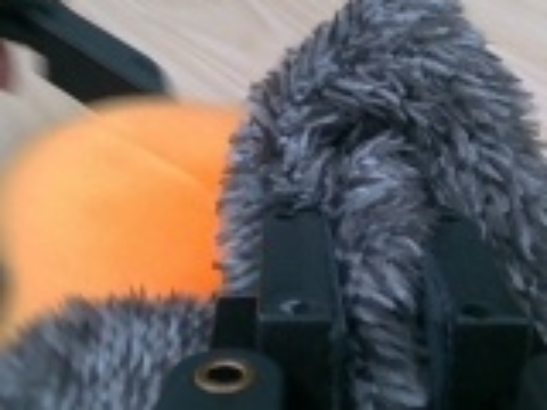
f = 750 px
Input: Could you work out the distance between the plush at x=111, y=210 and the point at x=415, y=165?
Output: 0.053 m
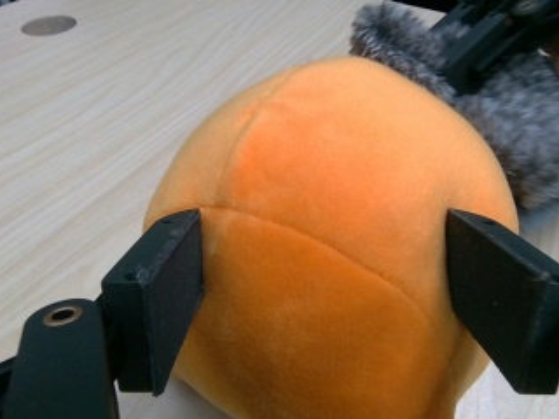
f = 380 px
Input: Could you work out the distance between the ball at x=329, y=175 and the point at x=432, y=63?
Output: 0.099 m
